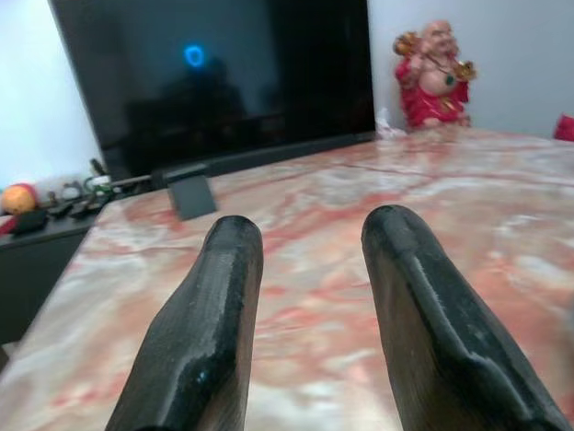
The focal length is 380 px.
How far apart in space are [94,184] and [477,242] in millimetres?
1431

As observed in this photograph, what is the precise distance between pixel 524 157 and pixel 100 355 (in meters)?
0.688

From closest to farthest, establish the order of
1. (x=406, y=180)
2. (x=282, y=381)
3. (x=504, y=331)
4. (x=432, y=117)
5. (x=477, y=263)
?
(x=504, y=331)
(x=282, y=381)
(x=477, y=263)
(x=406, y=180)
(x=432, y=117)

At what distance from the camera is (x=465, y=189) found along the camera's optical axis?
1.785 feet

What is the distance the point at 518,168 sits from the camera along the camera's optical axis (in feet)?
1.932

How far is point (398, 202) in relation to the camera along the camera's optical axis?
1.764 feet

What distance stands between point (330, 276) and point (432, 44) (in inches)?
53.83

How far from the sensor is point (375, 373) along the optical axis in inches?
10.37

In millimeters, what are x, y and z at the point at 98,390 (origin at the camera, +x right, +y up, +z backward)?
(-149, -138, -295)

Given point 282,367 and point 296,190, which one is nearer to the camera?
point 282,367

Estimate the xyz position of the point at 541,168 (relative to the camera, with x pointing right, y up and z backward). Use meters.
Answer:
(0.396, 0.074, -0.578)

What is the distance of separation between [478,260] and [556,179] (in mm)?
269

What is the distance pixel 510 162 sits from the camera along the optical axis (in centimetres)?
62.2

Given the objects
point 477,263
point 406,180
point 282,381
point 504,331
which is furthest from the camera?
point 406,180

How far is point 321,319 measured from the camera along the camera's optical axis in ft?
1.077

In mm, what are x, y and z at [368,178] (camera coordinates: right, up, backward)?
(143, 65, -658)

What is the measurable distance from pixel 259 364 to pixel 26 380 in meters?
0.207

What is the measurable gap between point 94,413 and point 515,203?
1.661ft

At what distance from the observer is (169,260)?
489 millimetres

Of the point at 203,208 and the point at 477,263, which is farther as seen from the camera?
the point at 203,208

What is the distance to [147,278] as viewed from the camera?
1.489 feet

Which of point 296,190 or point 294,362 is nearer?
point 294,362

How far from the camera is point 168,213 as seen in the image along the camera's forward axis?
0.672 m
